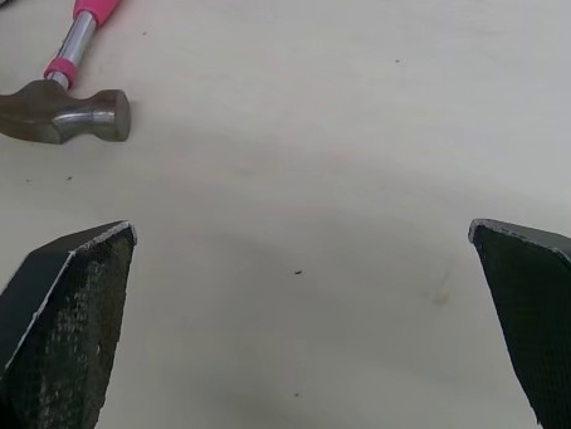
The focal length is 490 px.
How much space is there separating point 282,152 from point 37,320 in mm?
133

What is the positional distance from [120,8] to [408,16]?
0.144 m

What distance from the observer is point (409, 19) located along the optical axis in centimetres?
23.5

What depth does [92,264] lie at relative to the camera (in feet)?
0.249

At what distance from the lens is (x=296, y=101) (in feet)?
0.657

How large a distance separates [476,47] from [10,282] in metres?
0.218

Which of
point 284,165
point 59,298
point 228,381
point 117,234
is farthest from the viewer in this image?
point 284,165

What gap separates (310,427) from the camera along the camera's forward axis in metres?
0.120

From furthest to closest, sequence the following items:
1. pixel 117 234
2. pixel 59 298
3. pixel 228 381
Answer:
pixel 228 381
pixel 117 234
pixel 59 298

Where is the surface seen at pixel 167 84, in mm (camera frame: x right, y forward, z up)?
(-51, 207, 56)

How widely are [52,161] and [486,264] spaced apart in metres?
0.155

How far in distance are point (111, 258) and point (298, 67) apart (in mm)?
150

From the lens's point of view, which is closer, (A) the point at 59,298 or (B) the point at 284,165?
(A) the point at 59,298

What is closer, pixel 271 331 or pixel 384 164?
pixel 271 331

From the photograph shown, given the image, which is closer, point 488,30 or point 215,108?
point 215,108

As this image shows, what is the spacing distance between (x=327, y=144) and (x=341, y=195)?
2.5 cm

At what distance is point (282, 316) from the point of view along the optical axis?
0.461 ft

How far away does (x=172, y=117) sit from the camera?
0.638 feet

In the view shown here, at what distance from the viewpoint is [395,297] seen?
14.3 centimetres

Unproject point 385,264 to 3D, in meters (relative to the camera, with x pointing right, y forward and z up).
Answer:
(0.030, 0.151, -0.015)

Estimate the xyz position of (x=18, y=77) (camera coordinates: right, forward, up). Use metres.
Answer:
(-0.121, 0.210, 0.062)

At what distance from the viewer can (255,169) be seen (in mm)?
178

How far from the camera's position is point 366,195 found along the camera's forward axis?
6.69 inches
